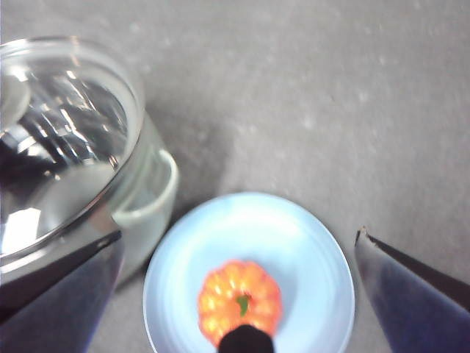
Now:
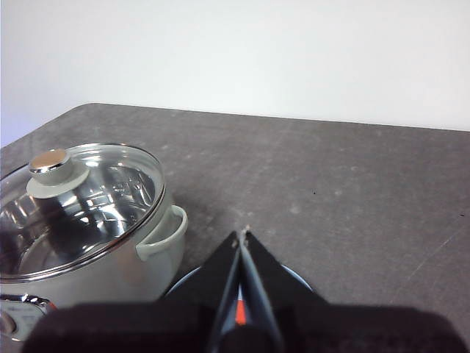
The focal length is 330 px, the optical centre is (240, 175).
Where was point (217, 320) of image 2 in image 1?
on the gripper
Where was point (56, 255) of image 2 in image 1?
[17, 200]
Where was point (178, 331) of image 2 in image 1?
on the gripper
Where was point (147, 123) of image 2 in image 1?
out of view
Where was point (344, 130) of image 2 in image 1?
out of view
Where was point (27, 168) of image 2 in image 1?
out of view
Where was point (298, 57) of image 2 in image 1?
out of view
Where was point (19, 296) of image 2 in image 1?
out of view
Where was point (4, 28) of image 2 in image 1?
out of view
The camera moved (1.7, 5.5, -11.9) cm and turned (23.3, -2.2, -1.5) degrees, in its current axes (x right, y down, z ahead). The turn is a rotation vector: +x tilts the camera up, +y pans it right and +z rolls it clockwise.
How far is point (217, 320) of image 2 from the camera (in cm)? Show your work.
In image 1: it moves with the camera, so can't triangulate
Depth by eye ≈ 7.7 cm
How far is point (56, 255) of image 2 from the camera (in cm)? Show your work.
In image 1: (17, 200)
Lens distortion: small
With the camera's turn undone = (17, 200) rotated by (-23.3, 2.2, 1.5) degrees = (8, 338)
Shift in y = 338 − 255 = 83 px
Pixels from centre = 338 − 175 = 163 px
Depth = (focal length × move down − pixels from centre × move ahead) ÷ shift = (330 × 5.5 − 163 × (-11.9)) ÷ 83 = (1815 − (-1939.7)) ÷ 83 = 3754.7 ÷ 83 = 45.2 cm
